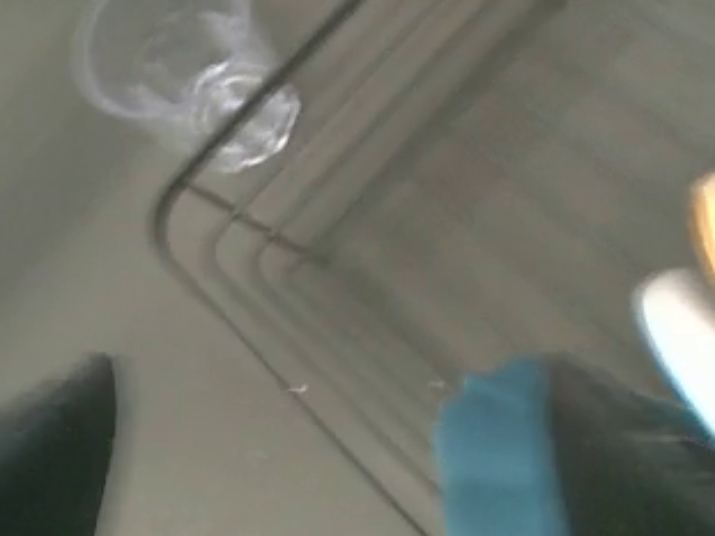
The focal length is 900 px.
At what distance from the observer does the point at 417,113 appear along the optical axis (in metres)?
0.457

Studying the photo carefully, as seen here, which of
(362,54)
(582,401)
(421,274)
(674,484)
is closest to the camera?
(674,484)

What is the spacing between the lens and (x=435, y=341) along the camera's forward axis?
1.387 feet

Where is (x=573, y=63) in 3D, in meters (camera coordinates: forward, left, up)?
(0.441, -0.106, 0.101)

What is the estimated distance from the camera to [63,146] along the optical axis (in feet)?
1.694

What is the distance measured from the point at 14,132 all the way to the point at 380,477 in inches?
11.81

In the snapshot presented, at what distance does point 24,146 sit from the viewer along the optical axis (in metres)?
0.525

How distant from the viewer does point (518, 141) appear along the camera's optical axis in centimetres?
43.8

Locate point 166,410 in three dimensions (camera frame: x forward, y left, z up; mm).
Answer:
(452, 95, -71)

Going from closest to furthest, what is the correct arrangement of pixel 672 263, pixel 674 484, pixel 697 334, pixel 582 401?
pixel 674 484 → pixel 582 401 → pixel 697 334 → pixel 672 263

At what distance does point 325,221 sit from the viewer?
0.455 m

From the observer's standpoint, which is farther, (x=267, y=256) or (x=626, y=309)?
(x=267, y=256)

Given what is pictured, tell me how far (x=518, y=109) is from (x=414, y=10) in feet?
0.269

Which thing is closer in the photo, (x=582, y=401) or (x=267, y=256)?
(x=582, y=401)

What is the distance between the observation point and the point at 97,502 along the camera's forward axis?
0.137 m

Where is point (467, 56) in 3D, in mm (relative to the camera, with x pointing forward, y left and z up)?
(458, -56, 108)

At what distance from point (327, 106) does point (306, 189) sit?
0.047 meters

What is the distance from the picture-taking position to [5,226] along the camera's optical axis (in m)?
0.513

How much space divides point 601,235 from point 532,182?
0.137ft

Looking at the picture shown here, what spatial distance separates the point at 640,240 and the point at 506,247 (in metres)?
0.060

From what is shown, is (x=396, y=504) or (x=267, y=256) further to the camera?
(x=267, y=256)

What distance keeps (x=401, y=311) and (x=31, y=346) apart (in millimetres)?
205

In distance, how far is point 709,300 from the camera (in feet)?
0.825
